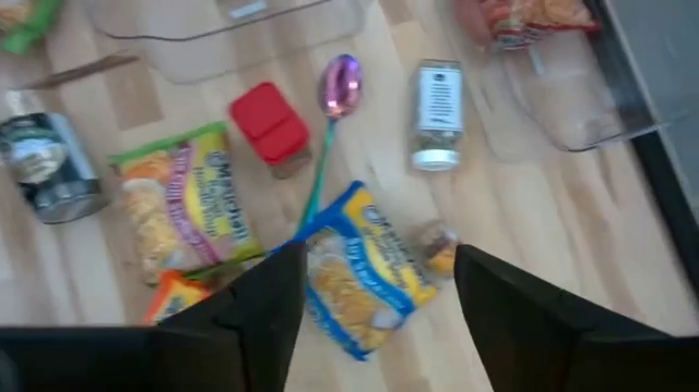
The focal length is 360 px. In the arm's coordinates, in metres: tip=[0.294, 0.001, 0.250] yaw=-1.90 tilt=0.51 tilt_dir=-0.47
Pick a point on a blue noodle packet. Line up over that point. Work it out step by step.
Blue noodle packet: at (361, 277)
Going straight down, the gripper lands at: (345, 251)
Offset right in the picture: about 0.015 m
Offset up in the picture: about -0.022 m
Picture right, in the arm's axes = (cos(yaw), sin(yaw)) = (cos(-1.90), sin(-1.90)) = (-0.323, -0.946)
Picture up, in the arm's axes = (-sin(yaw), cos(yaw)) = (0.946, -0.323)
Move = offset right * picture right + offset up * picture up = 0.015 * (-0.323, -0.946) + (-0.022) * (0.946, -0.323) = (-0.026, -0.007) m
Goal = tip + move = (0.294, 0.001) + (-0.026, -0.007) = (0.268, -0.006) m
Distance to move = sqrt((-0.026)^2 + (-0.007)^2) = 0.027 m
Already lined up (within 0.02 m)? 0.027 >= 0.02, so no
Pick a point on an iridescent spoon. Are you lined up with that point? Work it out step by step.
Iridescent spoon: at (330, 113)
Going straight down, the gripper lands at: (345, 251)
Offset right in the picture: about -0.013 m
Offset up in the picture: about 0.146 m
Picture right, in the arm's axes = (cos(yaw), sin(yaw)) = (cos(-1.90), sin(-1.90)) = (-0.323, -0.946)
Picture up, in the arm's axes = (-sin(yaw), cos(yaw)) = (0.946, -0.323)
Move = offset right * picture right + offset up * picture up = -0.013 * (-0.323, -0.946) + 0.146 * (0.946, -0.323) = (0.142, -0.035) m
Goal = tip + move = (0.294, 0.001) + (0.142, -0.035) = (0.436, -0.034) m
Distance to move = sqrt(0.142^2 + (-0.035)^2) = 0.146 m
Lined up (within 0.02 m)? 0.146 >= 0.02, so no
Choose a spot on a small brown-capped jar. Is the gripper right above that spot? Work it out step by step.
Small brown-capped jar: at (439, 249)
Going straight down, the gripper lands at: (345, 251)
Offset right in the picture: about 0.092 m
Offset up in the picture: about 0.002 m
Picture right, in the arm's axes = (cos(yaw), sin(yaw)) = (cos(-1.90), sin(-1.90)) = (-0.323, -0.946)
Picture up, in the arm's axes = (-sin(yaw), cos(yaw)) = (0.946, -0.323)
Move = offset right * picture right + offset up * picture up = 0.092 * (-0.323, -0.946) + 0.002 * (0.946, -0.323) = (-0.028, -0.088) m
Goal = tip + move = (0.294, 0.001) + (-0.028, -0.088) = (0.266, -0.087) m
Distance to move = sqrt((-0.028)^2 + (-0.088)^2) = 0.092 m
Lined up (within 0.02 m)? 0.092 >= 0.02, so no
